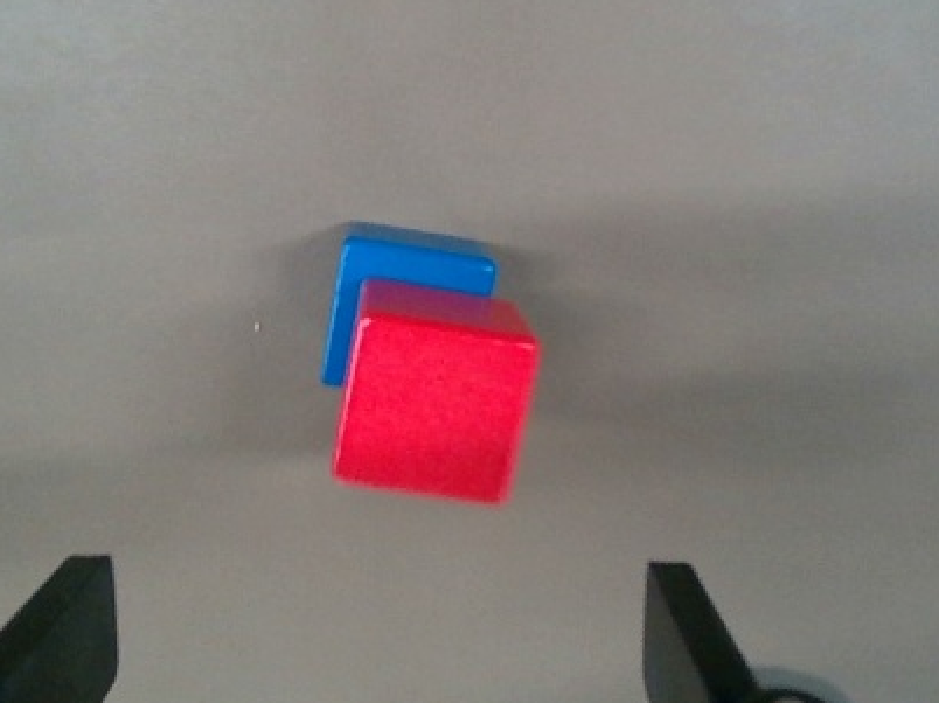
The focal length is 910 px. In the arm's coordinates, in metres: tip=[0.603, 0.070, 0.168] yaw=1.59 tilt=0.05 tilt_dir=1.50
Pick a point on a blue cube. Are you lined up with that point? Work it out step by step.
Blue cube: pixel (412, 260)
Where the gripper would land: (392, 452)
Gap right in the picture: about 0.007 m
Gap up in the picture: about 0.043 m
Picture right, in the arm's axes = (cos(yaw), sin(yaw)) = (cos(1.59), sin(1.59)) = (-0.019, 1.000)
Picture up, in the arm's axes = (-sin(yaw), cos(yaw)) = (-1.000, -0.019)
Move = gap right * picture right + gap up * picture up = 0.007 * (-0.019, 1.000) + 0.043 * (-1.000, -0.019) = (-0.043, 0.006) m
New position = tip + move = (0.603, 0.070) + (-0.043, 0.006) = (0.560, 0.076) m
Distance to move = sqrt((-0.043)^2 + 0.006^2) = 0.043 m
Lined up (within 0.02 m)? 0.043 >= 0.02, so no
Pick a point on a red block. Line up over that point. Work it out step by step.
Red block: pixel (435, 393)
Where the gripper would land: (392, 452)
Gap right in the picture: about 0.011 m
Gap up in the picture: about 0.016 m
Picture right, in the arm's axes = (cos(yaw), sin(yaw)) = (cos(1.59), sin(1.59)) = (-0.019, 1.000)
Picture up, in the arm's axes = (-sin(yaw), cos(yaw)) = (-1.000, -0.019)
Move = gap right * picture right + gap up * picture up = 0.011 * (-0.019, 1.000) + 0.016 * (-1.000, -0.019) = (-0.016, 0.011) m
New position = tip + move = (0.603, 0.070) + (-0.016, 0.011) = (0.587, 0.081) m
Distance to move = sqrt((-0.016)^2 + 0.011^2) = 0.019 m
Lined up already (within 0.02 m)? 0.019 < 0.02, so yes
